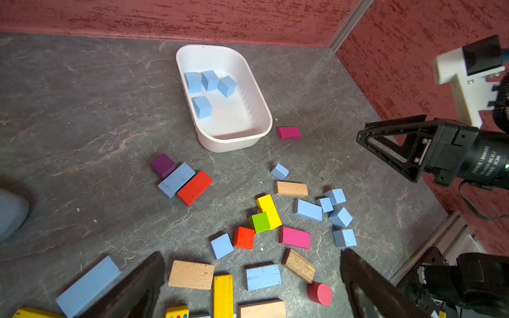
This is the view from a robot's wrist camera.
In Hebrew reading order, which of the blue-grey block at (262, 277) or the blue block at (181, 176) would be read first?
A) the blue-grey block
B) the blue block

A) the blue-grey block

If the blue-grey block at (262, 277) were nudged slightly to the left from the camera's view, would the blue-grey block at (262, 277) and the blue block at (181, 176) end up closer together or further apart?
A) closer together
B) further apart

A) closer together

